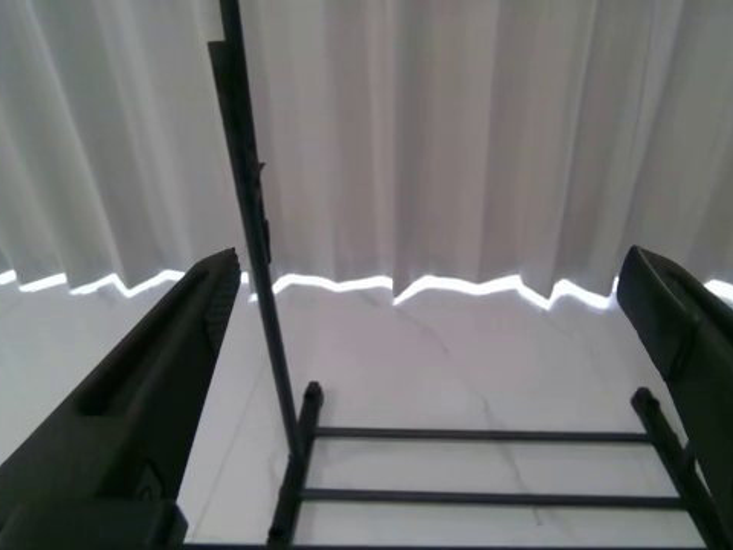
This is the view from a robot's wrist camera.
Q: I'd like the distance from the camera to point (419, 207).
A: 134.1 cm or so.
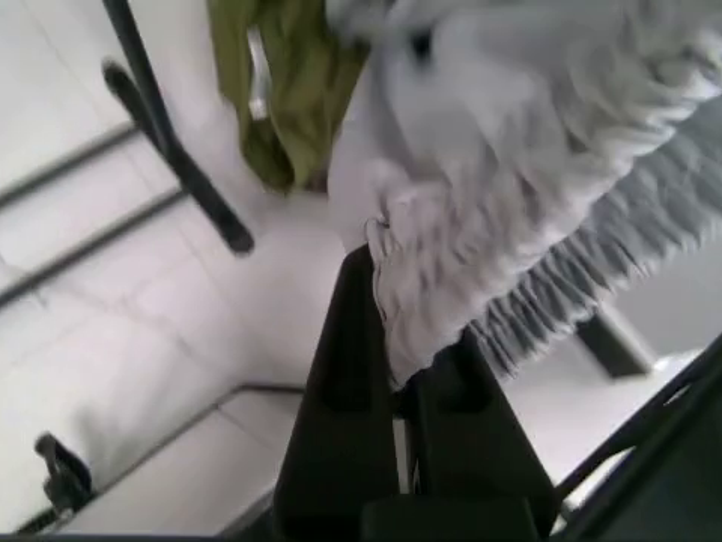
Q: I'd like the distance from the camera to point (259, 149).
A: 42.7 cm or so.
